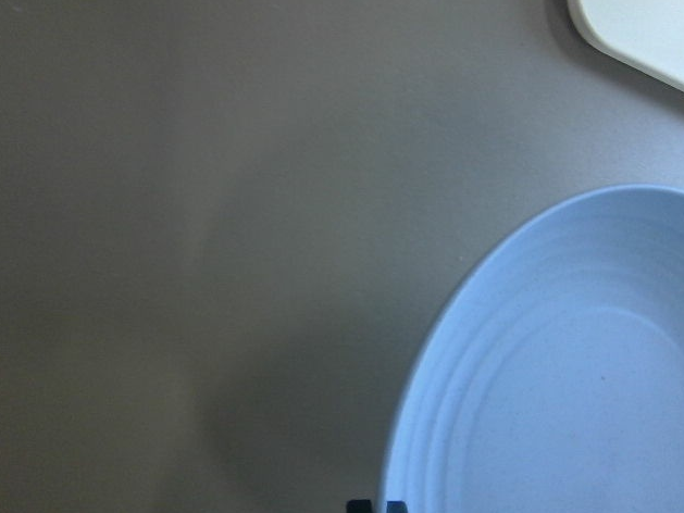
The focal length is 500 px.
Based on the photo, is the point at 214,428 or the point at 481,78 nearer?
the point at 214,428

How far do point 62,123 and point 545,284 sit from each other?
189 mm

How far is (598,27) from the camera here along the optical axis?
0.284 m

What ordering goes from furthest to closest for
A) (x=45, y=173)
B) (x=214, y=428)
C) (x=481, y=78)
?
1. (x=481, y=78)
2. (x=214, y=428)
3. (x=45, y=173)

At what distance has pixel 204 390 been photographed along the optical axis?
209 millimetres

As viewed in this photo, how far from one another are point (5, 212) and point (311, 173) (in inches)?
4.70

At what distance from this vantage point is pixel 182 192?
207 mm

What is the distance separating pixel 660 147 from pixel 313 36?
0.223 m

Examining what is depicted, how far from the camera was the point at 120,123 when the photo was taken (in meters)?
0.198

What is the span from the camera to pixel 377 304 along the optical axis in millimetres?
238

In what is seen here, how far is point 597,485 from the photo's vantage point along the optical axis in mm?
185

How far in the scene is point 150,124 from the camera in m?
0.202

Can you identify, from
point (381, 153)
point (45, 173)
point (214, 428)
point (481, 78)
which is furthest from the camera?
point (481, 78)

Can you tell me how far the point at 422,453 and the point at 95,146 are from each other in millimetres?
165

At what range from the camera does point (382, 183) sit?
23.9 centimetres

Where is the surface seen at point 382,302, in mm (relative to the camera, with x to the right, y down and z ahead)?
(19, 22, 239)

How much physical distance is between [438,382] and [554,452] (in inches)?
2.14

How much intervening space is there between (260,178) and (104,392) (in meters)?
0.106

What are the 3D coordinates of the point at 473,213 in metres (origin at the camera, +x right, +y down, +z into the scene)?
(0.067, -0.022, 0.258)

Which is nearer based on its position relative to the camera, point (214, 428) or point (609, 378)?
point (609, 378)

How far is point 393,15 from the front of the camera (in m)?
0.243

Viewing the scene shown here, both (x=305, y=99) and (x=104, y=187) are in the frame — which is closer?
(x=104, y=187)

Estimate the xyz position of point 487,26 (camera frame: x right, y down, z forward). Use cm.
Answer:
(7.5, -11.9, 26.2)
